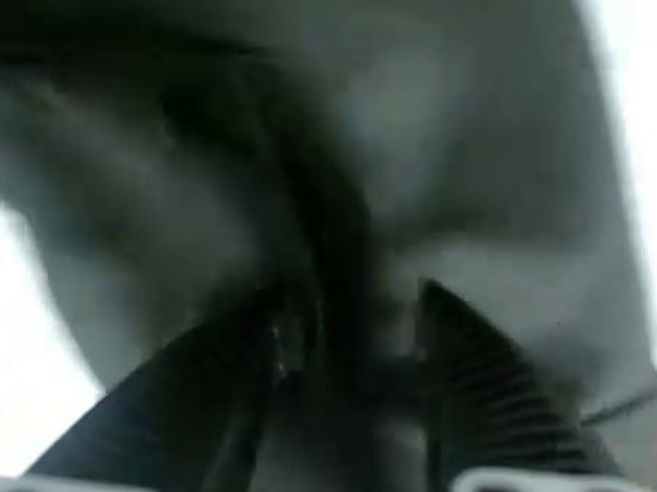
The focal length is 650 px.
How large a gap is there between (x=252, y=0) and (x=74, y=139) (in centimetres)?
4.8

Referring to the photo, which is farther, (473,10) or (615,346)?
(615,346)

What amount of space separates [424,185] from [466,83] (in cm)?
2.3

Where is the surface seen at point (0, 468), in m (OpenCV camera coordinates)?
(-0.094, 0.064, 0.194)

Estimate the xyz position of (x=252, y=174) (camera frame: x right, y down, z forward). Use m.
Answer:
(-0.016, -0.015, 0.135)

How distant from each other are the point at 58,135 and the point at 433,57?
0.078 metres

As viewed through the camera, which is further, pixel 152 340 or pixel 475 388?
pixel 152 340

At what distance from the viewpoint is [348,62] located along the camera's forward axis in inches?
4.86

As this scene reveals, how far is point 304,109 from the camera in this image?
12.9 centimetres

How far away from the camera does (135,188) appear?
13.9 cm

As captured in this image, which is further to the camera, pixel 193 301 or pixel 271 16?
pixel 193 301

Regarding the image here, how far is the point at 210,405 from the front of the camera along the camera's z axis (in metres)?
0.098

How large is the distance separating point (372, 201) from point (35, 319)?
9.3 cm

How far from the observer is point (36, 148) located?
13.8cm

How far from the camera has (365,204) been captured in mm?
136

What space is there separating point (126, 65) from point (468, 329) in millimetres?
83

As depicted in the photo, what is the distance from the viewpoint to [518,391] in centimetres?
10.0

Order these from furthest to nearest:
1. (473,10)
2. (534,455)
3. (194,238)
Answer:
(194,238) → (473,10) → (534,455)

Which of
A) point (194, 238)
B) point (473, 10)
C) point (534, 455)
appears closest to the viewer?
point (534, 455)

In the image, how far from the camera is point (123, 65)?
0.128 m

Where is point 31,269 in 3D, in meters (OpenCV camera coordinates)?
(-0.071, 0.006, 0.158)

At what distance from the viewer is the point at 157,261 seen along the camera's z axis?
0.483 ft
